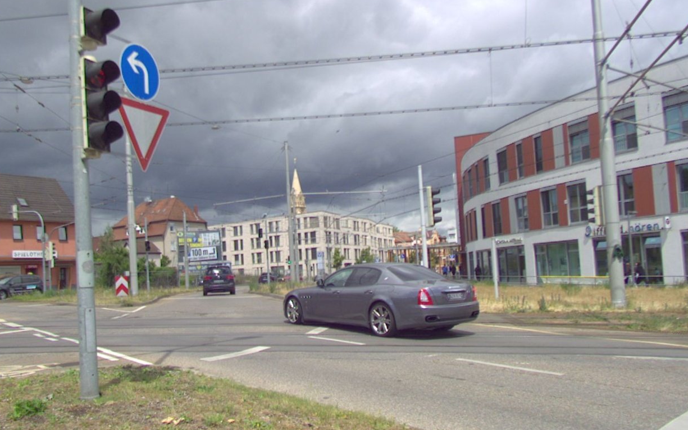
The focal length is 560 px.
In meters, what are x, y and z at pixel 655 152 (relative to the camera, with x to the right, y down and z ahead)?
(17.96, -3.47, 36.07)

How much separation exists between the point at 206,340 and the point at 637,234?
1288 inches

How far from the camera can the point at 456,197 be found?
73718mm

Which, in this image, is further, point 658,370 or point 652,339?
point 652,339

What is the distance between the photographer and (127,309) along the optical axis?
2006 centimetres

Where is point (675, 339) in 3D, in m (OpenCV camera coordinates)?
(5.98, 2.24, 11.14)

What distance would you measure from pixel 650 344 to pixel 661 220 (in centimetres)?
2857

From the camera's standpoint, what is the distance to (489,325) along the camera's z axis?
10.4 m

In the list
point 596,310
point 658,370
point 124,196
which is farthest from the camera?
point 124,196

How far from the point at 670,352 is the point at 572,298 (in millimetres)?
13268

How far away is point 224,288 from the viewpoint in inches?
1121

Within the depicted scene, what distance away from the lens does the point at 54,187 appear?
52.4m

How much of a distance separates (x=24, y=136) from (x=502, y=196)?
40.0 meters

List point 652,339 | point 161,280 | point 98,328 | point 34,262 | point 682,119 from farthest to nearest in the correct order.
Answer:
point 161,280, point 34,262, point 682,119, point 98,328, point 652,339

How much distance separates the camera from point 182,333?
12487 millimetres

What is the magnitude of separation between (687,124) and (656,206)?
15.1 feet

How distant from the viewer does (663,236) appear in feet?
117

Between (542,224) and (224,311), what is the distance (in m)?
30.0

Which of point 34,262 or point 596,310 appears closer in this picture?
point 596,310

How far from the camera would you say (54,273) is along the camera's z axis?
155 ft

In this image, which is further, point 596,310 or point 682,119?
point 682,119

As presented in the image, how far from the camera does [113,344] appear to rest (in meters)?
10.7

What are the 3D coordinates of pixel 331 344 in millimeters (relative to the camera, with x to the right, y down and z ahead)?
(-260, 2354, 10446)
